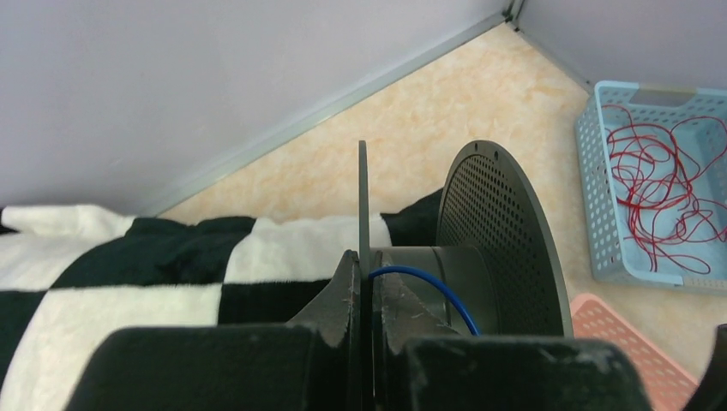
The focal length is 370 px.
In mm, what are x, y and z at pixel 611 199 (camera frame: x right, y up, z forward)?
(310, 7, 469)

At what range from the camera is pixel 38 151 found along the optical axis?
0.420 m

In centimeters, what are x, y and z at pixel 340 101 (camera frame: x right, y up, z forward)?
(-5.0, 18.0, 64.1)

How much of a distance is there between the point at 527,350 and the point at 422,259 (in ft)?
0.475

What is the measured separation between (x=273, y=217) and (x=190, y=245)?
0.199 meters

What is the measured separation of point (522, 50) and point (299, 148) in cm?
44.9

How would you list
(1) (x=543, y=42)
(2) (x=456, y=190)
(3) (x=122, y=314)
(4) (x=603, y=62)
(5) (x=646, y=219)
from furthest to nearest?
(1) (x=543, y=42)
(4) (x=603, y=62)
(5) (x=646, y=219)
(3) (x=122, y=314)
(2) (x=456, y=190)

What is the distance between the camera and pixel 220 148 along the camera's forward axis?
1.931 feet

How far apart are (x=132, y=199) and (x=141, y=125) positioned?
0.144 meters

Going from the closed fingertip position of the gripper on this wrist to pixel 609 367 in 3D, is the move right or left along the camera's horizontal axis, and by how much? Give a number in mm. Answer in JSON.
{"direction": "right", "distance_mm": 20}

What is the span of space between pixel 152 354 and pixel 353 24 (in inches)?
23.35

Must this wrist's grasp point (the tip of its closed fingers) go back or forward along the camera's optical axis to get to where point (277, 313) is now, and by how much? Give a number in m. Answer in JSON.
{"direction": "forward", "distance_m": 0.154}

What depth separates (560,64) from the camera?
2.238 ft

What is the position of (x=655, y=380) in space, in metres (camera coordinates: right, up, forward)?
(0.324, -0.199, 0.415)

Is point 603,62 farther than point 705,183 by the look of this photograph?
Yes

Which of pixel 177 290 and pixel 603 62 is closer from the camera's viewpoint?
pixel 177 290

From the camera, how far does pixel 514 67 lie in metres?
0.664

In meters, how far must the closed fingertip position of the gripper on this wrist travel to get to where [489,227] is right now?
0.057

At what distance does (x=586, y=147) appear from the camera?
553mm

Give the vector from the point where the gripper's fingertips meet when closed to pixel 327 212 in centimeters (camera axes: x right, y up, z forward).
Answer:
(-6.2, 0.8, 40.4)

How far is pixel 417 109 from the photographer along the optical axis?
62.9 cm

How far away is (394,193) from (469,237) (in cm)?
37.8

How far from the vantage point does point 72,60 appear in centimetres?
37.0

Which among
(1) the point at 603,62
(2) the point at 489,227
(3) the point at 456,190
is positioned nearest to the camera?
(2) the point at 489,227

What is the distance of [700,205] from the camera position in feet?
1.777

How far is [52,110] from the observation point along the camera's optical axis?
0.396 metres

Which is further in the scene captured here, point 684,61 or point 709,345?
point 684,61
